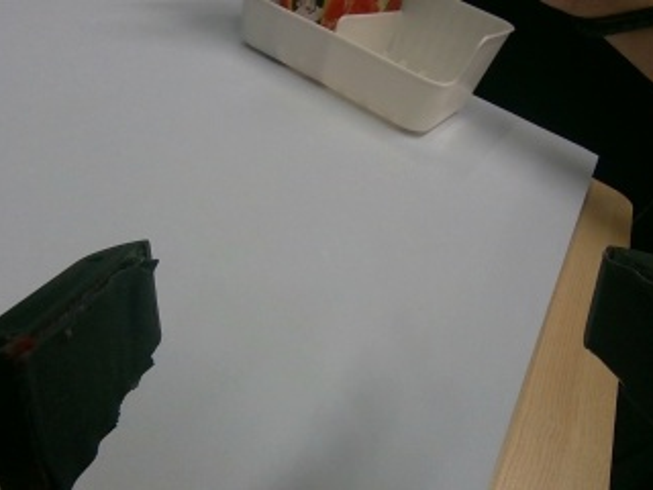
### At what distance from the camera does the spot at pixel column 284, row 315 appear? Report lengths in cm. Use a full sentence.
From the viewpoint of this photo, the spot at pixel column 284, row 315 is 20.7 cm away.

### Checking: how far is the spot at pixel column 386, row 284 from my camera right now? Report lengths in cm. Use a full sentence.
The spot at pixel column 386, row 284 appears at a camera distance of 24.1 cm.

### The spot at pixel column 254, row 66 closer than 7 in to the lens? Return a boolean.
False

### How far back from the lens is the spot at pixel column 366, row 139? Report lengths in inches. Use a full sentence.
The spot at pixel column 366, row 139 appears at a camera distance of 14.3 in.

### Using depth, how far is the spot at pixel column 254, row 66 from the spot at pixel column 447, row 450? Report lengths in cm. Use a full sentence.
In the real scene, the spot at pixel column 254, row 66 and the spot at pixel column 447, row 450 are separated by 35.7 cm, point to point.

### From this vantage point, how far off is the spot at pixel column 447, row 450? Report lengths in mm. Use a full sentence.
The estimated depth of the spot at pixel column 447, row 450 from the camera is 179 mm.

